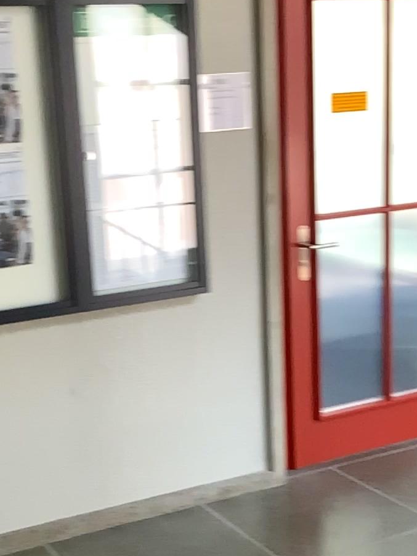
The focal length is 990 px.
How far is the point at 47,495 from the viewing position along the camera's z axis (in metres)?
3.69

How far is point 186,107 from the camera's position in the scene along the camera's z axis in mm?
3760

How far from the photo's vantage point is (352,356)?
4399mm

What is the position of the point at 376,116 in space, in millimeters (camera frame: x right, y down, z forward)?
(710, -684, 4268)

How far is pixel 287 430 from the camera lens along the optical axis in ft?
13.9

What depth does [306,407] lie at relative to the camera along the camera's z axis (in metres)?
4.28

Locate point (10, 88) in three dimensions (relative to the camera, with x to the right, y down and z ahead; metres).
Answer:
(-0.68, -0.65, 3.40)

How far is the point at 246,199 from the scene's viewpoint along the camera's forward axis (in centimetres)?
396

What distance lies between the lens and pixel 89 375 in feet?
12.2

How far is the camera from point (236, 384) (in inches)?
160

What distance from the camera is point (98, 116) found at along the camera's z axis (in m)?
3.58
